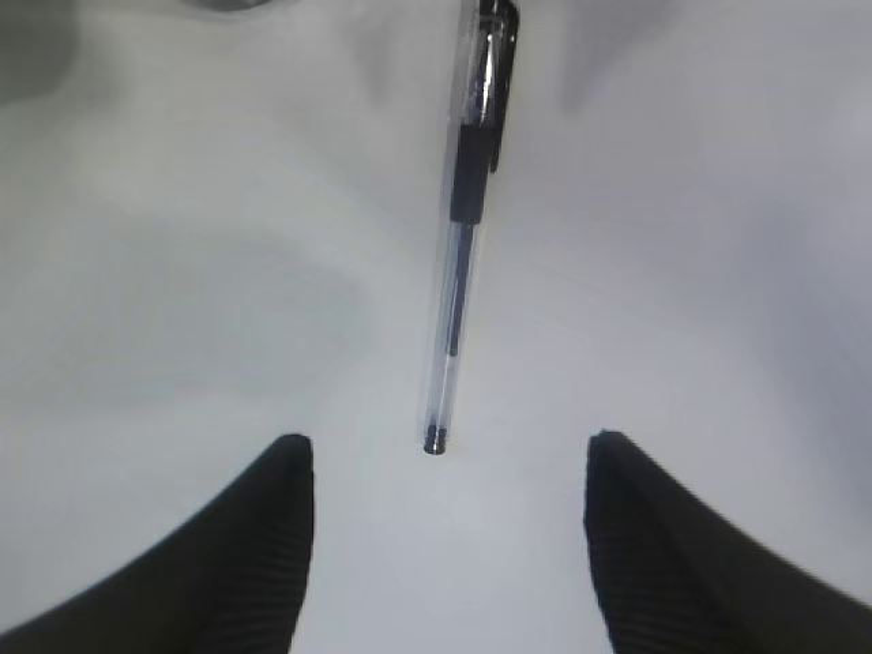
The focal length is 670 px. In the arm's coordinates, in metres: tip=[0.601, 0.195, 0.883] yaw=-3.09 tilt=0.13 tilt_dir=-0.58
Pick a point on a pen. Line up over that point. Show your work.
Pen: at (470, 179)
Where the gripper would land: (479, 308)
Error right in the image ≈ -0.004 m
Error up in the image ≈ 0.042 m
Image right, in the arm's axes = (cos(yaw), sin(yaw)) = (cos(-3.09), sin(-3.09)) = (-0.999, -0.052)
Image up, in the arm's axes = (-sin(yaw), cos(yaw)) = (0.052, -0.999)
Move = error right * image right + error up * image up = -0.004 * (-0.999, -0.052) + 0.042 * (0.052, -0.999) = (0.006, -0.042) m
Target = tip + move = (0.601, 0.195) + (0.006, -0.042) = (0.607, 0.153) m
Length of the move = sqrt(0.006^2 + (-0.042)^2) = 0.042 m
Lined up to begin with (within 0.02 m)? 0.042 >= 0.02, so no
